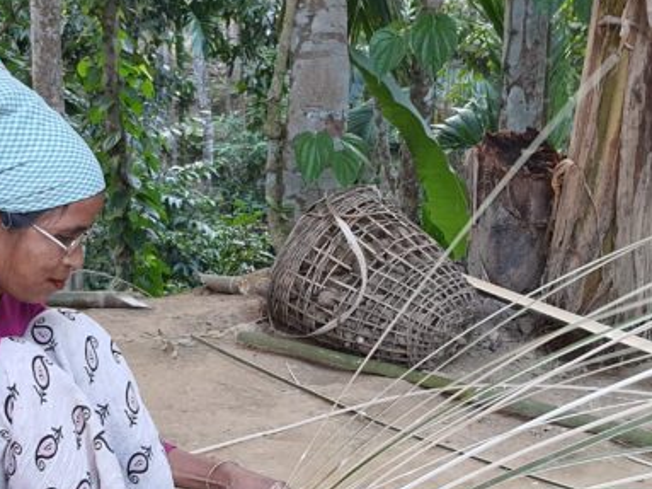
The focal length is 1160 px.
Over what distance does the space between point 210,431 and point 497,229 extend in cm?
131

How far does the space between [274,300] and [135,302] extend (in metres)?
0.66

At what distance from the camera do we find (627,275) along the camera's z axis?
11.5 ft

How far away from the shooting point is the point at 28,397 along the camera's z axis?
158cm

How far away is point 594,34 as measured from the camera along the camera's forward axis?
3.54 metres

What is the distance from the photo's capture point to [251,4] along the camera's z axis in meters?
9.42

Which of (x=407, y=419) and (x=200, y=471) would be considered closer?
(x=200, y=471)

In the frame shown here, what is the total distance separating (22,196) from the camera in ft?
5.26

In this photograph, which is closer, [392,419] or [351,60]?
[392,419]

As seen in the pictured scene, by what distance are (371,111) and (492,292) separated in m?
4.19

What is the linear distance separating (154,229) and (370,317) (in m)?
3.18

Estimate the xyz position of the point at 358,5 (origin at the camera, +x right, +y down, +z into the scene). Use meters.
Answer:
(0.17, -1.26, 6.23)

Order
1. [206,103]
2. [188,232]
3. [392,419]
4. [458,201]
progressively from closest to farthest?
1. [392,419]
2. [458,201]
3. [188,232]
4. [206,103]

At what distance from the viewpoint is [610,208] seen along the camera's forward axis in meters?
3.51

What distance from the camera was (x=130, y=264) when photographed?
598 cm

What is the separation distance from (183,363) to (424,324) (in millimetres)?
719

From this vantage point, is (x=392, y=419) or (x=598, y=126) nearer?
(x=392, y=419)

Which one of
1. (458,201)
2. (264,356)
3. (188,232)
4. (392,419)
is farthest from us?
(188,232)

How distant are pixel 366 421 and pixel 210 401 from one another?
466 millimetres

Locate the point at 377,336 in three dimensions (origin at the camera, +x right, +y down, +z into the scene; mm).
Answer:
(147, 264, 3320)

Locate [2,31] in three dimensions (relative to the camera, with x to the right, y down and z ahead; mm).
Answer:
(-2092, -1372, 7610)

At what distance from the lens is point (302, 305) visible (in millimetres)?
3445

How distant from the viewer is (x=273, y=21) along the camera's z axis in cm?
972
